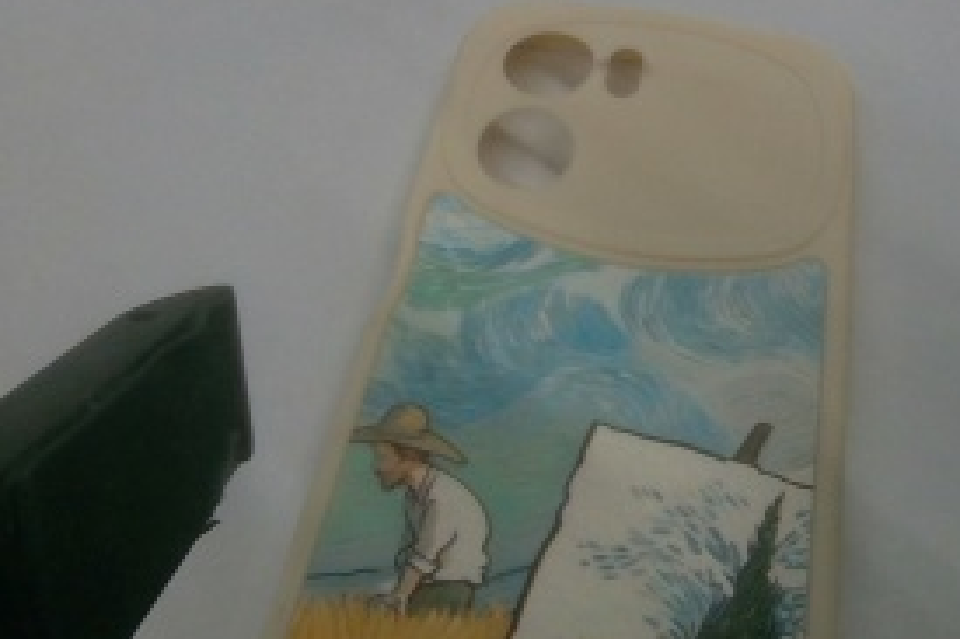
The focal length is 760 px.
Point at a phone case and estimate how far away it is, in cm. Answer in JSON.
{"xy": [574, 511], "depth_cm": 11.3}
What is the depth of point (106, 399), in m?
0.065
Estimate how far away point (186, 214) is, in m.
0.156
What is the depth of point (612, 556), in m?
0.110
